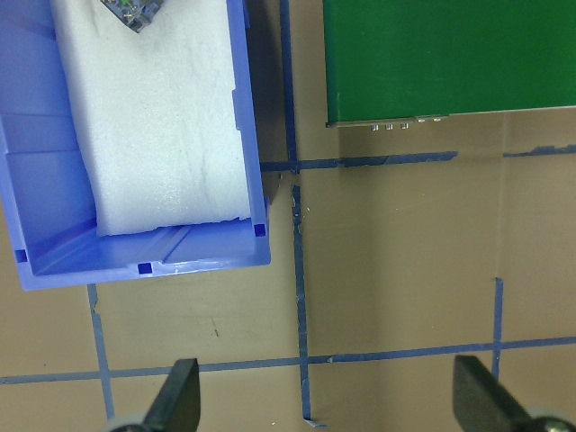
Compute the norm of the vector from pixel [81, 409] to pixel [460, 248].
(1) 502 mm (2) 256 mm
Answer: 1
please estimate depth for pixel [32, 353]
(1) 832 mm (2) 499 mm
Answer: 2
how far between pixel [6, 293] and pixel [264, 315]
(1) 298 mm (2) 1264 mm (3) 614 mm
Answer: 1
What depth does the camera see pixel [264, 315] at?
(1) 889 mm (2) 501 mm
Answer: 2
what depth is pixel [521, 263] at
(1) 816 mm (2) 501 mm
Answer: 2
